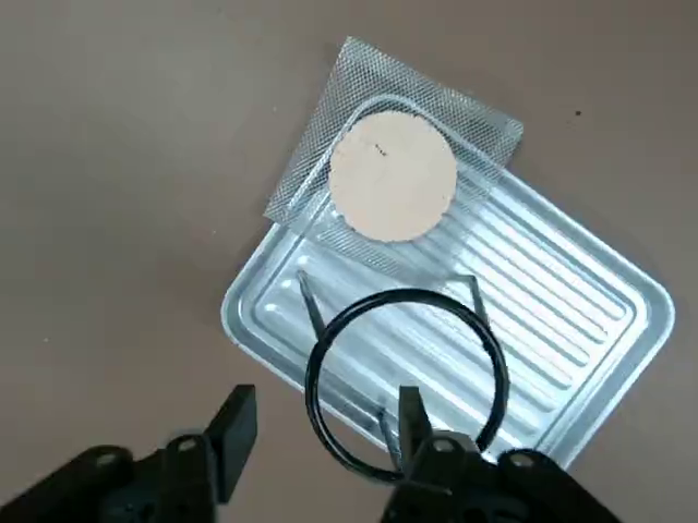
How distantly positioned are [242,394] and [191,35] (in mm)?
258

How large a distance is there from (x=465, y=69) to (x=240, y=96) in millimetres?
153

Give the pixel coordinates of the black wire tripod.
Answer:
(406, 295)

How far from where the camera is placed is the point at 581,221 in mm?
290

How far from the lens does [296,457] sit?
0.302m

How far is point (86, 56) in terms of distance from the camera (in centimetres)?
28.5

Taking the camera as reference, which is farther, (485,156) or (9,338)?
(9,338)

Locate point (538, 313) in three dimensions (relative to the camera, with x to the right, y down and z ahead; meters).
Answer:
(0.129, 0.032, 0.291)

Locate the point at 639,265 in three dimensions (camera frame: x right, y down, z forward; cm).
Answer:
(20.0, -0.2, 29.1)

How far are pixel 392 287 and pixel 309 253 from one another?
61 millimetres

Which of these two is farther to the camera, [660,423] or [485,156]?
[660,423]

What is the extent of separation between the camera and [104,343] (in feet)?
0.979

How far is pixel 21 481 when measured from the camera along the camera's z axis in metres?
0.306

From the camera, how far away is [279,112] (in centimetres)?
28.7

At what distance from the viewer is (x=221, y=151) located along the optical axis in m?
0.289

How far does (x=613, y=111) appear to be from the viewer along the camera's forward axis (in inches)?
11.20

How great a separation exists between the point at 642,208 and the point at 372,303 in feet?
0.769

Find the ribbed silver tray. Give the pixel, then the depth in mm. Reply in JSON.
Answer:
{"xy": [589, 316], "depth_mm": 291}
